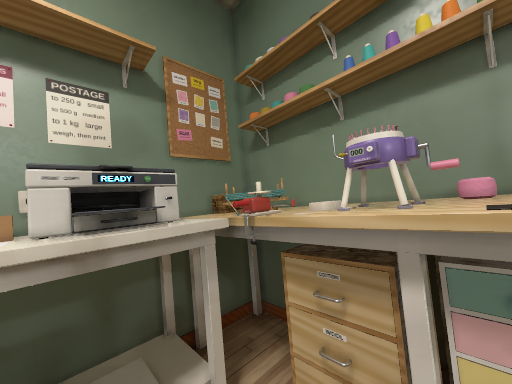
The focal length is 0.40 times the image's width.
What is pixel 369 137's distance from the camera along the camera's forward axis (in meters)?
0.627

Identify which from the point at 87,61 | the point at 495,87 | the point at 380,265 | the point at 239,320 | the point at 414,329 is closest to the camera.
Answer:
the point at 414,329

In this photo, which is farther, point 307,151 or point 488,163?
point 307,151

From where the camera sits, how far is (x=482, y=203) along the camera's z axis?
1.688 ft

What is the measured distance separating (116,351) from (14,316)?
0.448 m

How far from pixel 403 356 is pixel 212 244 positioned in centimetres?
67.3

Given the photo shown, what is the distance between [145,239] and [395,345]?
2.451 ft

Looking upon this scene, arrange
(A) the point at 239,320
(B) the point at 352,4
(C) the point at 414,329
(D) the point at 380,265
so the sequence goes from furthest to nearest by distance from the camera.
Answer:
(A) the point at 239,320
(B) the point at 352,4
(D) the point at 380,265
(C) the point at 414,329

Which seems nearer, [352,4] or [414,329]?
[414,329]

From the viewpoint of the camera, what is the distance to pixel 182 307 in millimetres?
1307

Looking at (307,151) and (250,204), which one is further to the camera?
(307,151)

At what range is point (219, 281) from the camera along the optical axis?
58.96 inches

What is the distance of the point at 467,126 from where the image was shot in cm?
82.2

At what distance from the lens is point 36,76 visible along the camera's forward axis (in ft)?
3.168

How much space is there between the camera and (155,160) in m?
1.283

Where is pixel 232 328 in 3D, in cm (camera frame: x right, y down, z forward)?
(-15.9, 92.1, 146.6)

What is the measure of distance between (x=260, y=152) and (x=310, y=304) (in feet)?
3.659

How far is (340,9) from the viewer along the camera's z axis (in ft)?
3.360

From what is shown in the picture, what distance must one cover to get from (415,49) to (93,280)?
170.1 cm

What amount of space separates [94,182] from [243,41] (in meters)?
1.597

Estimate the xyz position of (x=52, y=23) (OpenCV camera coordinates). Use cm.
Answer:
(-85.9, -71.1, 91.7)

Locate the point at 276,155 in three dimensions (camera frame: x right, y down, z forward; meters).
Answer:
(0.143, -0.254, 1.513)

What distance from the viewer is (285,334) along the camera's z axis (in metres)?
1.348
